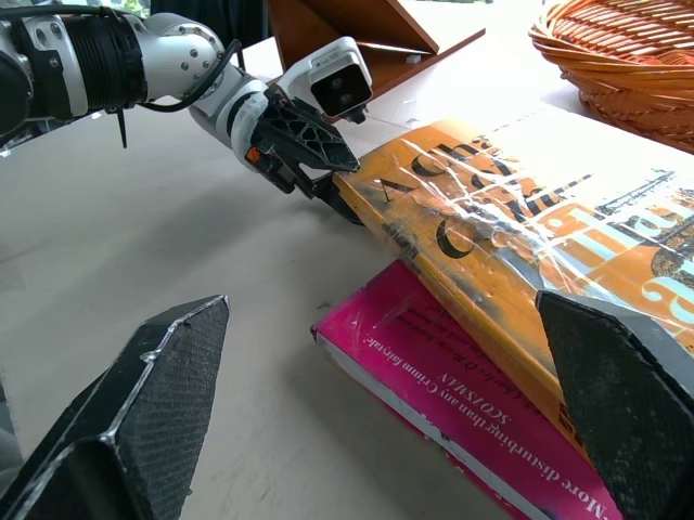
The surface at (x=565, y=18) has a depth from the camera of 42.7 cm.
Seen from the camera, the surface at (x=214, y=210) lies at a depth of 37.1 cm.
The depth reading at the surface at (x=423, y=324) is 21.0 cm.
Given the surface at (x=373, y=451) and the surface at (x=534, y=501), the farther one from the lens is the surface at (x=373, y=451).
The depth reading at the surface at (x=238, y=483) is 19.7 cm.
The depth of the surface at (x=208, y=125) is 32.6 cm.
